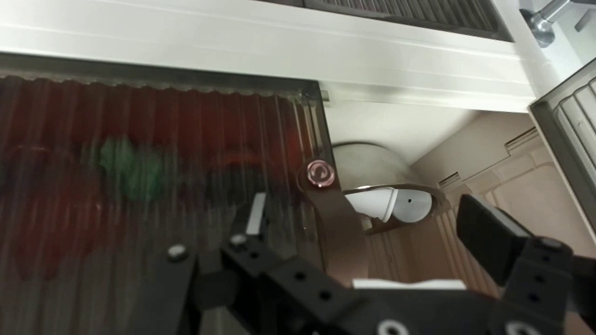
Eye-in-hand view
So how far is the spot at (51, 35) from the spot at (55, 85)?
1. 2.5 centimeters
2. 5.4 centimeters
1

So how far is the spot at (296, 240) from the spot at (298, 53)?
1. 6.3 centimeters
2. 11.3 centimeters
2

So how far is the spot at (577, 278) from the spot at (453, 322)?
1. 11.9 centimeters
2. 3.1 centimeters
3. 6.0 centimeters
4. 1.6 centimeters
3

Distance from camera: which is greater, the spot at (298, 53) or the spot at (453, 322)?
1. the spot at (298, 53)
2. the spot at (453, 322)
1

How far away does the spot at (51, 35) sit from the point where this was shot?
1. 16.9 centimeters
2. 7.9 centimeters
1

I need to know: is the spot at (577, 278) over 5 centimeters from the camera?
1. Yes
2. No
1

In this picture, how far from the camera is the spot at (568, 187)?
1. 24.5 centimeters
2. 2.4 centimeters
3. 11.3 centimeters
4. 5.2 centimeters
1

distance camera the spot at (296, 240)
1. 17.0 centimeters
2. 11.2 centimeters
1

